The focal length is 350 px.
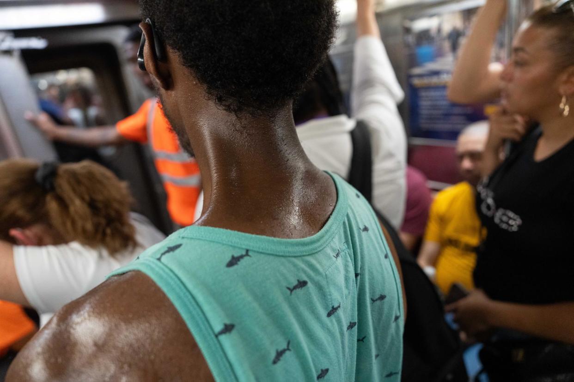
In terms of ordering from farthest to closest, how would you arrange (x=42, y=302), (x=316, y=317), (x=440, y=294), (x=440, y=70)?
1. (x=440, y=70)
2. (x=440, y=294)
3. (x=42, y=302)
4. (x=316, y=317)

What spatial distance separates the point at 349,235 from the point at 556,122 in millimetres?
905

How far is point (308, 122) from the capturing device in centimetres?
110

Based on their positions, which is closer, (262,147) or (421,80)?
(262,147)

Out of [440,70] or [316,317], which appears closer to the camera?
[316,317]

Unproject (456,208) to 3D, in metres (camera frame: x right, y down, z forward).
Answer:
(1.04, 0.11, 2.16)

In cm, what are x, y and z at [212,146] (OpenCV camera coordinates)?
(-11, -7, 54)

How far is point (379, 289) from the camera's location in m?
0.69

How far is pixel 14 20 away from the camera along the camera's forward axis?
198 centimetres

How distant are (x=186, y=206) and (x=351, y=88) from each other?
1.73 meters

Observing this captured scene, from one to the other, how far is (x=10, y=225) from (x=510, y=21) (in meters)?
2.19

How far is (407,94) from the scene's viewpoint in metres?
2.71

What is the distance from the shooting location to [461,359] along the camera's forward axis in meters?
1.20

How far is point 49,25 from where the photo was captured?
2.10 metres

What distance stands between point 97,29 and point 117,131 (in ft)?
2.75

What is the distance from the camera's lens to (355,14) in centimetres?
264

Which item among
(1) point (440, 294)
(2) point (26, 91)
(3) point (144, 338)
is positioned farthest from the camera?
(2) point (26, 91)

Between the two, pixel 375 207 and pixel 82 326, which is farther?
pixel 375 207

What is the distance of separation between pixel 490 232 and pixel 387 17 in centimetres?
194

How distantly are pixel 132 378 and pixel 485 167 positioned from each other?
5.60 ft

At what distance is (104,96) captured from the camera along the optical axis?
2945 millimetres

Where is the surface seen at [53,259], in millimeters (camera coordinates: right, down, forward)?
(-685, 201, 1035)

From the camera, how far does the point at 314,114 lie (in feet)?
3.75
